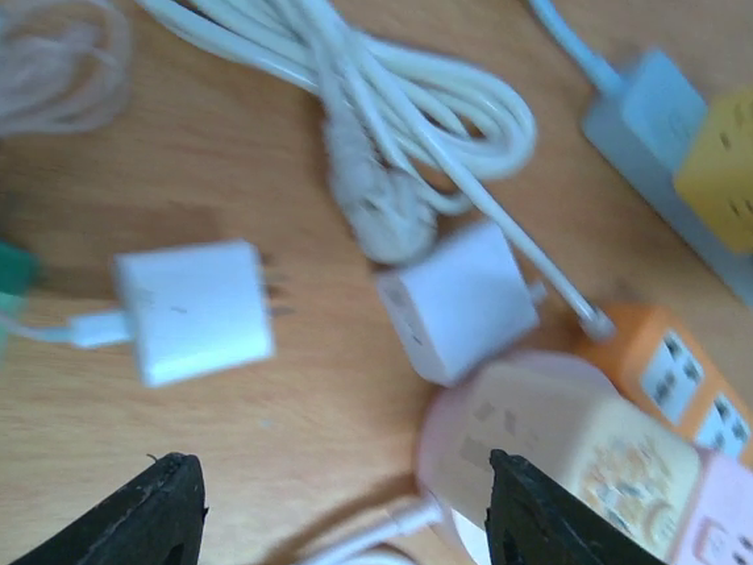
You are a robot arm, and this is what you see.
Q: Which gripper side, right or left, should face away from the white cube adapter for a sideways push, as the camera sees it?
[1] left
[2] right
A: 1
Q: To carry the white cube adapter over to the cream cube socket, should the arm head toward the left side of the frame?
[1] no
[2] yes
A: 1
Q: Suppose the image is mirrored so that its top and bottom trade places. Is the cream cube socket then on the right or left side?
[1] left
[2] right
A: 2
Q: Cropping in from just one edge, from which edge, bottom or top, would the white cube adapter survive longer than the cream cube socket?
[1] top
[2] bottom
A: 2
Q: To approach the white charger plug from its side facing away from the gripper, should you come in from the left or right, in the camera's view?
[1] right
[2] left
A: 2
